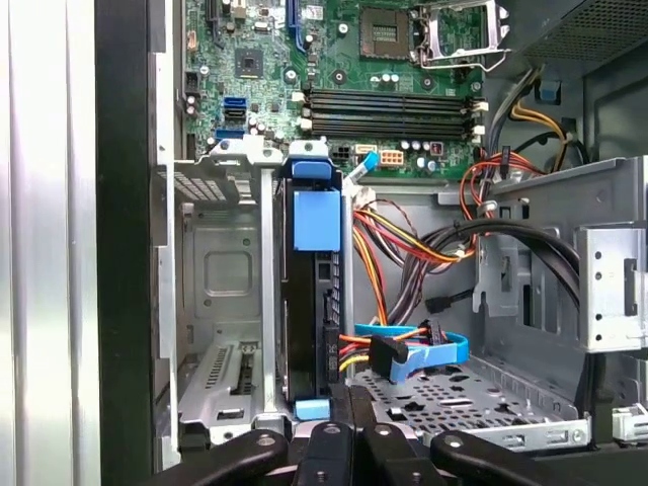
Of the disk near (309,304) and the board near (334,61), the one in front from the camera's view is the disk.
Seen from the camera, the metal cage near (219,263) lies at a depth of 32.1 centimeters.
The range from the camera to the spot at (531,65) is 33.0 centimeters.
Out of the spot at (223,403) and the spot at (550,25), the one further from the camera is the spot at (550,25).
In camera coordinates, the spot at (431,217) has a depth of 34.8 centimeters.
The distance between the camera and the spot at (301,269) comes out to 18.0 centimeters.
